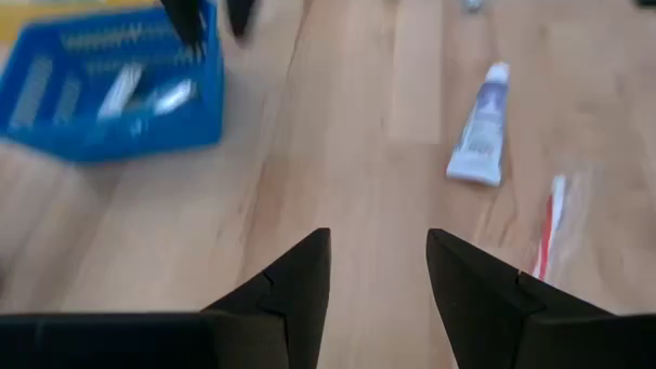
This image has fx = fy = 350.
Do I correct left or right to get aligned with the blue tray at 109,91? Left
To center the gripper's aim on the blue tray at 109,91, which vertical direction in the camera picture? Up
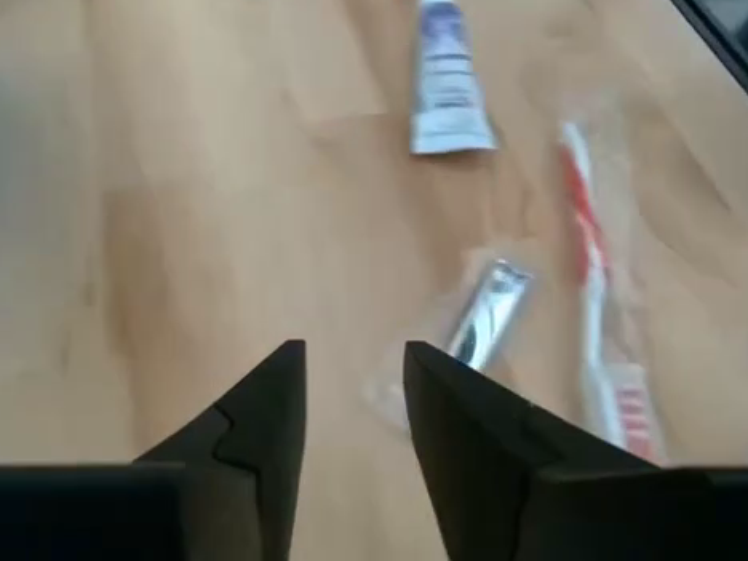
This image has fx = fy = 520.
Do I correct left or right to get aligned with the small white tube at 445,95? Right
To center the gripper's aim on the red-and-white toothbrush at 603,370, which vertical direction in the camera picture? Down
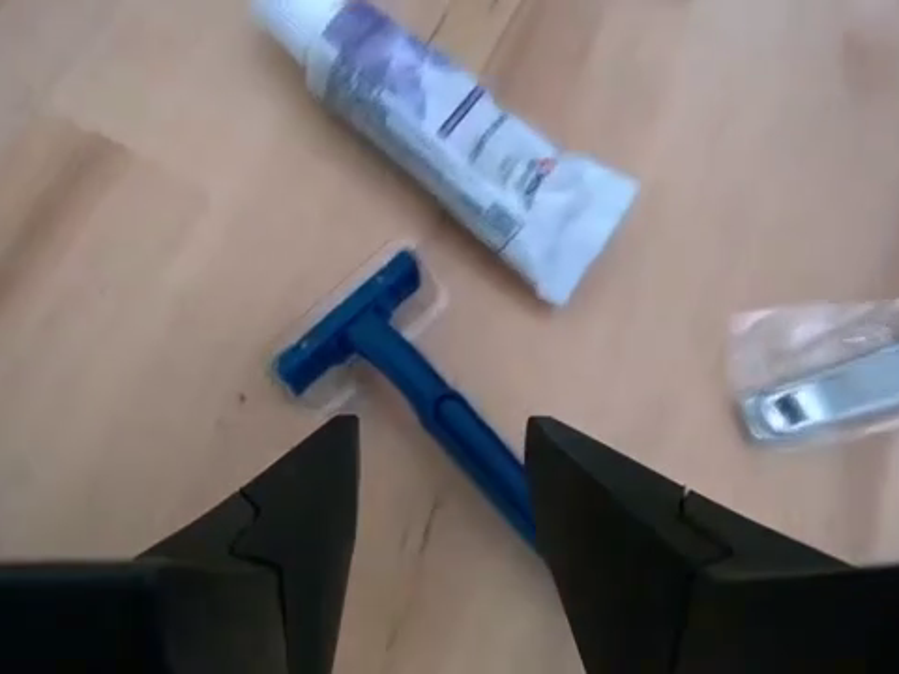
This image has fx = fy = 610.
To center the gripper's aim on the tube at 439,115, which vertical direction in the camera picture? Up
